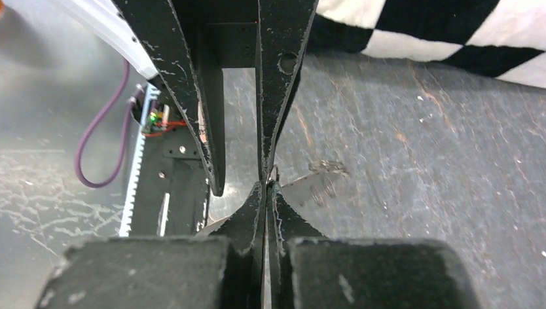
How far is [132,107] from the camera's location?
1.607ft

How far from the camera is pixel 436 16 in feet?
1.346

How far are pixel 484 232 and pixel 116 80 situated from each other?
0.689 metres

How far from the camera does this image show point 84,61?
1.697ft

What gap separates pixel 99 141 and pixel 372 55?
1.632 feet

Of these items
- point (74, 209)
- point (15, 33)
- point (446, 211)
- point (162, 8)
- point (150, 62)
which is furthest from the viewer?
point (15, 33)

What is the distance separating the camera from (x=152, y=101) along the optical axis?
502 mm

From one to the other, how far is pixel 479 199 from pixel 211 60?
529mm

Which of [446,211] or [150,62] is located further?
[446,211]

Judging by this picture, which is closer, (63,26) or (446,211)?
(446,211)

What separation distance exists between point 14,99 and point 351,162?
0.595 meters

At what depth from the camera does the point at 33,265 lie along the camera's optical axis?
40.6cm

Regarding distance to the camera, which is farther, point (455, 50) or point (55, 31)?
point (55, 31)

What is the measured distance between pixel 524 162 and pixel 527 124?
0.260 ft

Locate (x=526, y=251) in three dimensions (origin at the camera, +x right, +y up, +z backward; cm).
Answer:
(41.3, -15.7, -46.2)

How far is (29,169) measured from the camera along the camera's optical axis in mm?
448

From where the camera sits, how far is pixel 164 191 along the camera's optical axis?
450mm

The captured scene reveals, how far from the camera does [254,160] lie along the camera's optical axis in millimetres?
481

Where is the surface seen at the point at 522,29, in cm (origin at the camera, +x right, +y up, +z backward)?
(37.5, 18.8, -42.7)

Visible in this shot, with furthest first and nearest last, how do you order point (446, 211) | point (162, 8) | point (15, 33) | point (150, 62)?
1. point (15, 33)
2. point (446, 211)
3. point (150, 62)
4. point (162, 8)

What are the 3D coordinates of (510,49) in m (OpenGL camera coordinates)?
(0.389, 0.172, -0.464)

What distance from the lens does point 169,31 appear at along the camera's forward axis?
4.05 inches

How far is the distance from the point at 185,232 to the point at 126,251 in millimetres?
435
